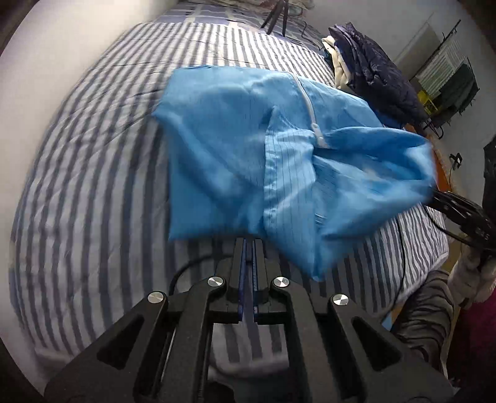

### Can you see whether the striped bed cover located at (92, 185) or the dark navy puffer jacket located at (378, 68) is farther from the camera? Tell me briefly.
Probably the dark navy puffer jacket.

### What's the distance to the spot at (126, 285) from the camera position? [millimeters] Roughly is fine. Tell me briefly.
I'd say 132 millimeters.

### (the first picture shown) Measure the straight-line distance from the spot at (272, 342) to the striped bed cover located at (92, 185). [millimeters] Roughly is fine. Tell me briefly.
Close to 242 millimeters.

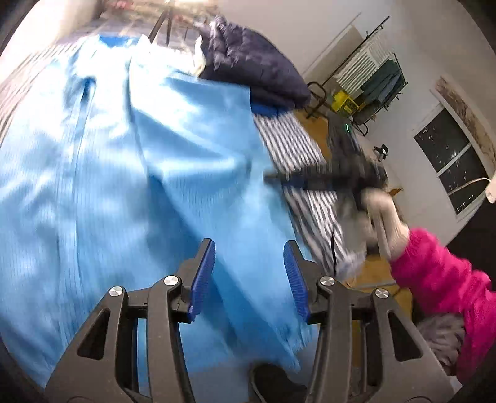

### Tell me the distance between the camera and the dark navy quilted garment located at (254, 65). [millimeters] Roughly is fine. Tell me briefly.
It's roughly 333 millimeters from the lens.

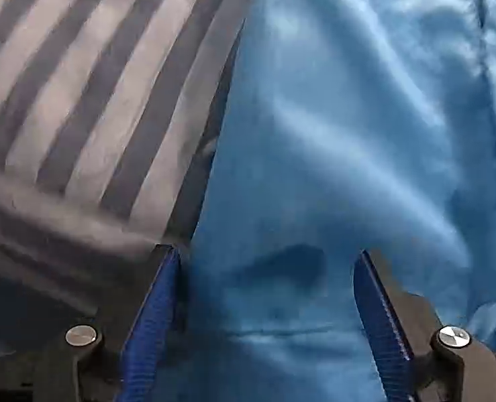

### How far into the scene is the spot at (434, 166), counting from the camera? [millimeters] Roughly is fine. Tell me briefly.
The depth is 164 millimeters.

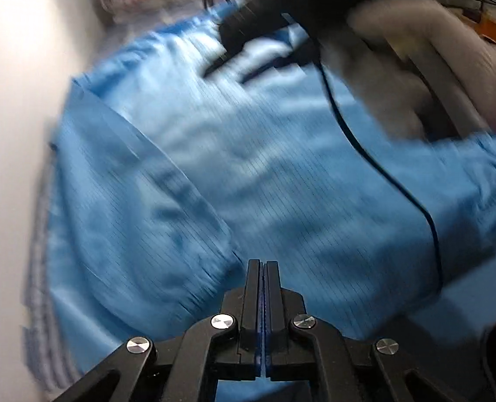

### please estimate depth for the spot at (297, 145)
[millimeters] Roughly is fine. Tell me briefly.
I'd estimate 276 millimeters.

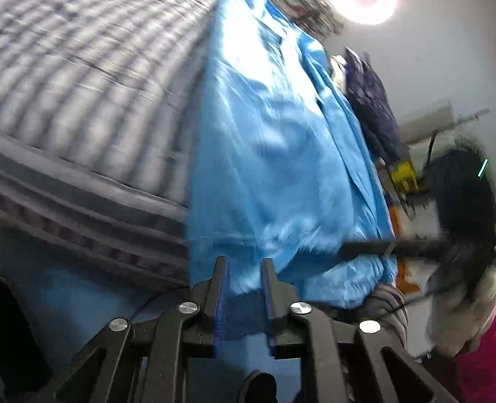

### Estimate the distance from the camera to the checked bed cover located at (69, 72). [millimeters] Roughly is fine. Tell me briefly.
Its depth is about 100 millimeters.

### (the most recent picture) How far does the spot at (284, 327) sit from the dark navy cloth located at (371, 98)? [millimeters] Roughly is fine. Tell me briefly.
Just about 616 millimeters.

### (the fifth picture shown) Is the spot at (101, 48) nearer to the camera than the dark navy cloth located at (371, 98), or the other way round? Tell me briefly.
The spot at (101, 48) is nearer the lens.

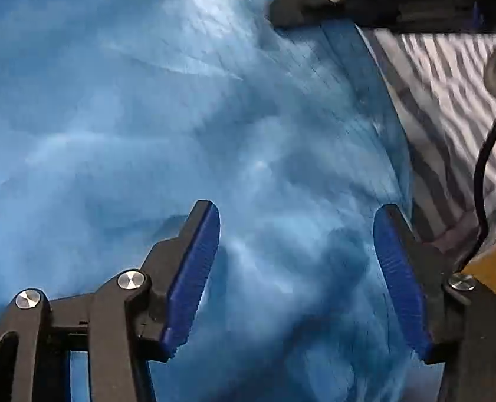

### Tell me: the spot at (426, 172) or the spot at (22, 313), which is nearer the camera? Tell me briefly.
The spot at (22, 313).

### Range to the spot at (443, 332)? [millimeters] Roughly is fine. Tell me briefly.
68 millimeters.

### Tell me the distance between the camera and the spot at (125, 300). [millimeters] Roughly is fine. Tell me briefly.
77 millimeters.

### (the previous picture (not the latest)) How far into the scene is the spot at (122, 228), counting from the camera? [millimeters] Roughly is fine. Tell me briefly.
Somewhere near 134 millimeters.

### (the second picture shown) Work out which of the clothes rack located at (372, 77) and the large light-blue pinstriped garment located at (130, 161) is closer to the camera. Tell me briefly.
The large light-blue pinstriped garment is in front.

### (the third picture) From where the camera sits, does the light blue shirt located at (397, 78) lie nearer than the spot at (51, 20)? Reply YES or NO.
NO.

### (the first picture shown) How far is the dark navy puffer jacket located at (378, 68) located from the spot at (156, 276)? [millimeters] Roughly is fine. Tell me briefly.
Close to 596 millimeters.

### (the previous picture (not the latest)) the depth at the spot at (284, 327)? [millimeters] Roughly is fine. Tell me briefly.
It's about 68 millimeters away.

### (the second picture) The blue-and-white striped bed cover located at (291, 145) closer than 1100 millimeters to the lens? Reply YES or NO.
YES.

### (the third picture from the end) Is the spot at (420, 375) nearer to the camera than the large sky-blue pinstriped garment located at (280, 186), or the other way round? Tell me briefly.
Should be the spot at (420, 375).

